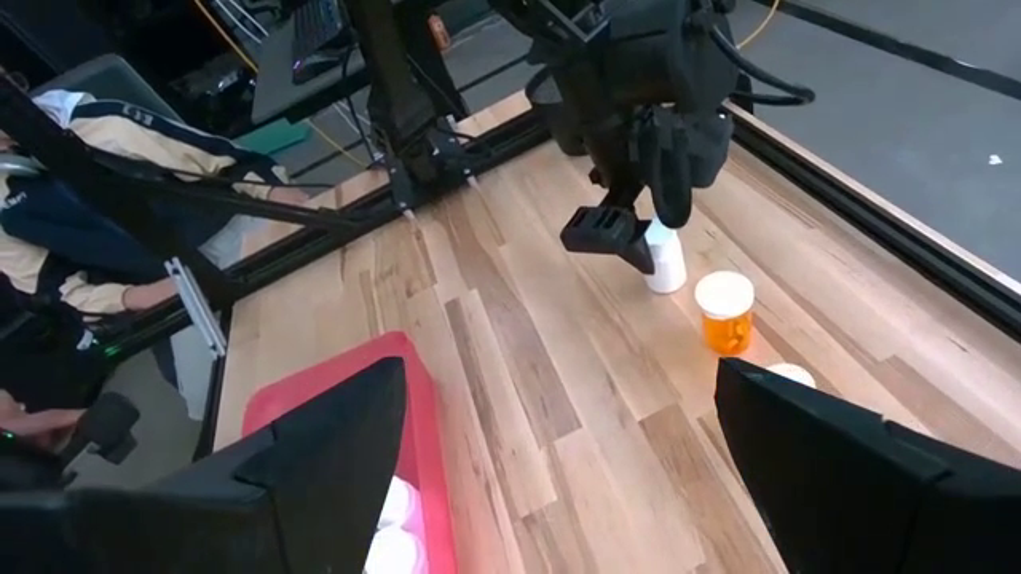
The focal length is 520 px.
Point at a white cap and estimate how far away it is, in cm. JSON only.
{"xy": [725, 289], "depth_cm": 42.0}
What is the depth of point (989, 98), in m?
1.628
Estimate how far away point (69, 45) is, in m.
2.213
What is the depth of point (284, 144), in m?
3.262
